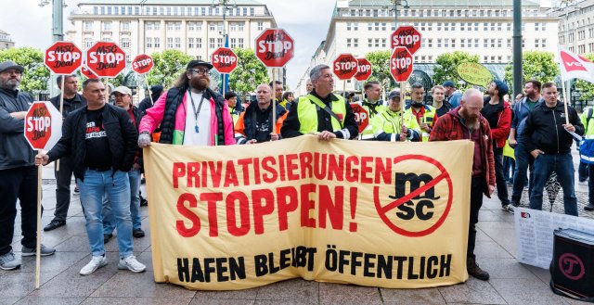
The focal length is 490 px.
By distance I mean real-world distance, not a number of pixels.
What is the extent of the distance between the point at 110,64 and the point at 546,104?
7.07 meters

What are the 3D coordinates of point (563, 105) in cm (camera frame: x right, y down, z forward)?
(362, -64, 666)

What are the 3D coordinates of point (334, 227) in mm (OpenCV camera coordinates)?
(347, 695, 4543)

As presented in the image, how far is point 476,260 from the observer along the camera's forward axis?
5.36 metres

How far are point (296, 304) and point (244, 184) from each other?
1.18 metres

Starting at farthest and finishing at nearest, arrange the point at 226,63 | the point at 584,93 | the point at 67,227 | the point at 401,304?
the point at 584,93 > the point at 226,63 > the point at 67,227 > the point at 401,304

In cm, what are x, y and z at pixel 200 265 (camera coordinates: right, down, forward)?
(-87, 101, 440)

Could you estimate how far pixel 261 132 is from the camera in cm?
702

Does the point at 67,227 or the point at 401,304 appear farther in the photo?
the point at 67,227

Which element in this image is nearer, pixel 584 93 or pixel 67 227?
pixel 67 227

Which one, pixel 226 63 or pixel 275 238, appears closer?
pixel 275 238

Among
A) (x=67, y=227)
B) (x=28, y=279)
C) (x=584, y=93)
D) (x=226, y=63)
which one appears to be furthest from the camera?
(x=584, y=93)

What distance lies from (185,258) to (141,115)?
4.12 m

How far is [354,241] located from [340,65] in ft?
22.1

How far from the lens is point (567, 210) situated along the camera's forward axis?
254 inches

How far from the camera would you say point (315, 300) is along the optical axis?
413 centimetres

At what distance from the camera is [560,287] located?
4.35 meters

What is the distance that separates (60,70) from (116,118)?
2800 mm

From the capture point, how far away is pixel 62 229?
6.95 metres

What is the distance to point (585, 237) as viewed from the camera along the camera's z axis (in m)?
4.26

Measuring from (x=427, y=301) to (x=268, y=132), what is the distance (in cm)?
361

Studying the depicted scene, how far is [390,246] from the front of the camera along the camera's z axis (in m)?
4.42

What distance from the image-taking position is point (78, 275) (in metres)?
4.90
